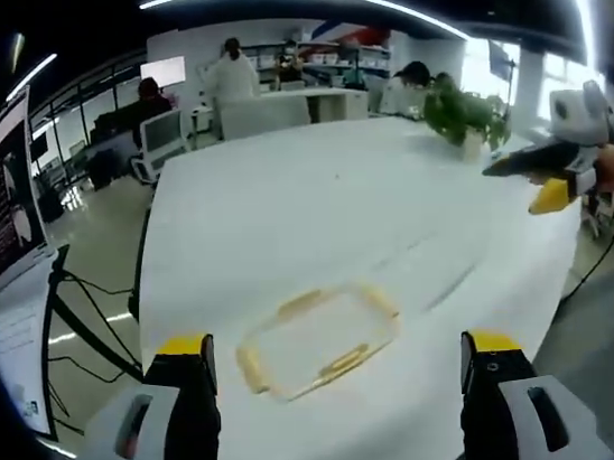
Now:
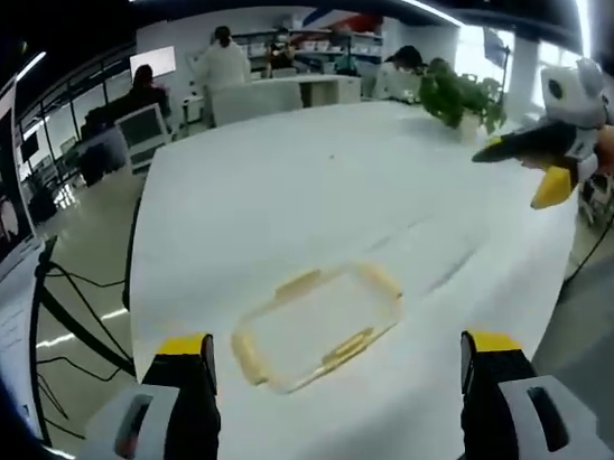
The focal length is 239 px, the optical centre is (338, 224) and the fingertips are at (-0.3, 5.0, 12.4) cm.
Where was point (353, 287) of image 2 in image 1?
[351, 306]
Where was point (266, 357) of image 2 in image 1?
[269, 369]
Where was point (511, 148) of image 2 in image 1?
[517, 165]
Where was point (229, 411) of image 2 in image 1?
[231, 416]
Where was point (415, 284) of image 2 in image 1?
[413, 303]
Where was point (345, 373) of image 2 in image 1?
[342, 385]
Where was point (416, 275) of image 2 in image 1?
[415, 294]
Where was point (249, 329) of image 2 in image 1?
[253, 344]
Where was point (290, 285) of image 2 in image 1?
[292, 303]
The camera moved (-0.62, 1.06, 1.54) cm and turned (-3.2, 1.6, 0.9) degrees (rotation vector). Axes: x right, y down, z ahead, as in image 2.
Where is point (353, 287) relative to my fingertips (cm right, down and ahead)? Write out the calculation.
In image 1: (351, 306)
Lens distortion: small
Without the rotation = (351, 306) rotated by (3.2, -1.6, -0.9) degrees = (345, 291)
Shift in x = 345 - 353 = -8 px, too small to triangulate
Depth ≈ 29.9 cm
Right of the camera ≈ 1.9 cm
Down from the camera ≈ 8.1 cm
Offset = (right, down, depth) - fingertips = (1.9, 8.1, 29.9) - (-0.3, 5.0, 12.4) = (2.2, 3.1, 17.5) cm
Is that point where the fingertips would close? no
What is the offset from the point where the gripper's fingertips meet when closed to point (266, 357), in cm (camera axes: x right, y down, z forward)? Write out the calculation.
In image 1: (269, 369)
Lens distortion: too large to triangulate
Depth ≈ 22.3 cm
Right of the camera ≈ -7.8 cm
Down from the camera ≈ 14.6 cm
Offset = (right, down, depth) - fingertips = (-7.8, 14.6, 22.3) - (-0.3, 5.0, 12.4) = (-7.5, 9.6, 9.9) cm
Is that point where the fingertips would close? no
